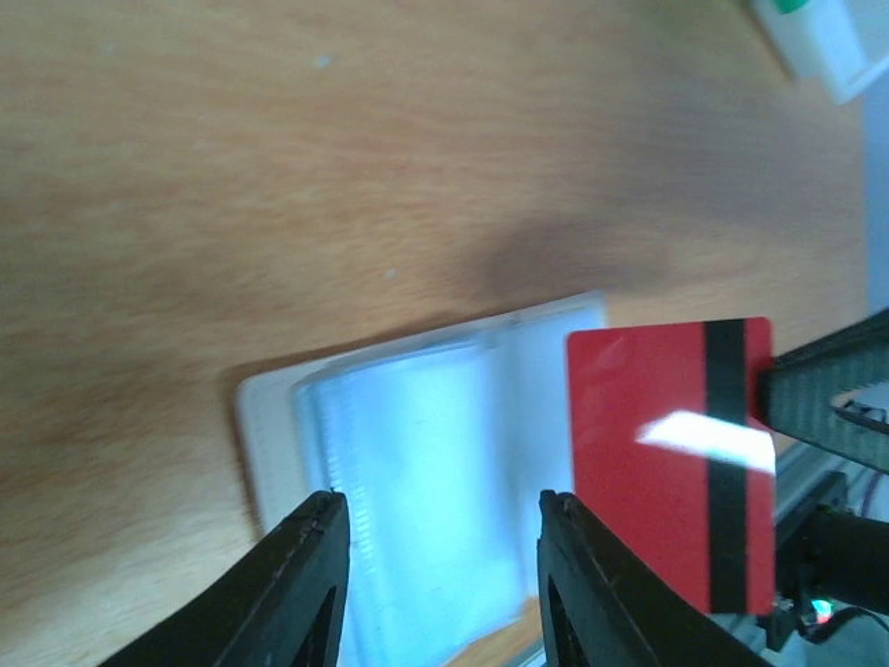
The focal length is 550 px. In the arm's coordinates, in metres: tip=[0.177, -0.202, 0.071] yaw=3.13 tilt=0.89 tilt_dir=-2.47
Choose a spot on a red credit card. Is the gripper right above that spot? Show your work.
Red credit card: pixel (671, 441)
Going straight down, the gripper lands at: (288, 472)
Gap right in the picture ≈ 0.077 m
Gap up in the picture ≈ 0.008 m
Picture right, in the arm's axes = (cos(yaw), sin(yaw)) = (cos(3.13), sin(3.13)) = (-1.000, 0.012)
Picture up, in the arm's axes = (-sin(yaw), cos(yaw)) = (-0.012, -1.000)
Move = gap right · picture right + gap up · picture up = 0.077 · (-1.000, 0.012) + 0.008 · (-0.012, -1.000) = (-0.077, -0.007) m
New position = tip + move = (0.177, -0.202) + (-0.077, -0.007) = (0.100, -0.209) m
Distance to move = √((-0.077)² + (-0.007)²) = 0.077 m
Lined up (within 0.02 m)? 0.077 ≥ 0.02, so no
